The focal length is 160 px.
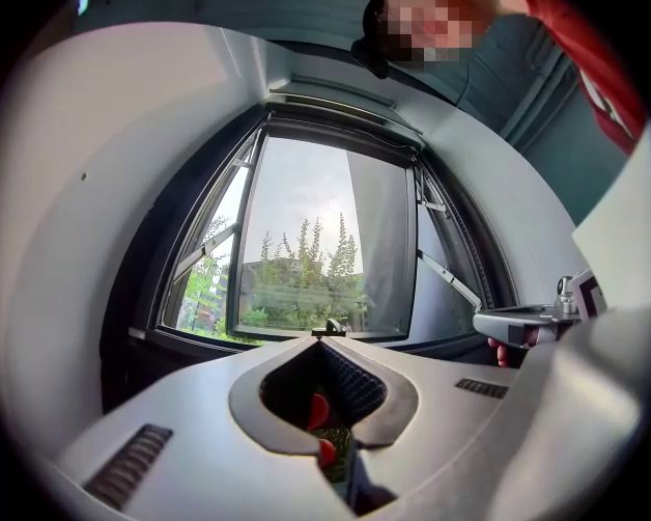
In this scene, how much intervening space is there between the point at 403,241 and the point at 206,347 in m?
0.70

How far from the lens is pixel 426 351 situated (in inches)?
7.33

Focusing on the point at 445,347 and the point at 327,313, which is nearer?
the point at 445,347

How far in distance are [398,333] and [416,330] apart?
7.3 cm

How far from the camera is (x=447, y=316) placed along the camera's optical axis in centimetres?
43.8

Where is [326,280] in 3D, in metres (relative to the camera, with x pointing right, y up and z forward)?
(0.002, -0.072, 0.549)

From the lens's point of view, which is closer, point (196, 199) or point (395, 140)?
point (196, 199)

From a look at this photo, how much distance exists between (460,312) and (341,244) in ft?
1.50

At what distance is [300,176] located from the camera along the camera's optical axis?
1.776 feet

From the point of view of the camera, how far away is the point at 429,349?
0.19 meters

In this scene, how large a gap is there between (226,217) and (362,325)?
1.948ft

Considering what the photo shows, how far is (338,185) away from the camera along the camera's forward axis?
0.57m

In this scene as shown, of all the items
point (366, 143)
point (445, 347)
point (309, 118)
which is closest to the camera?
point (445, 347)

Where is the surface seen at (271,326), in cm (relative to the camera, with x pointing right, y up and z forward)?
(-18.8, -22.9, 50.3)

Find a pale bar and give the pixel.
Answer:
(341,100)

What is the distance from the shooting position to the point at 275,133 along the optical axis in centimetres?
51.3

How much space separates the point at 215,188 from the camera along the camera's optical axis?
0.871ft

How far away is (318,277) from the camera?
54.4cm
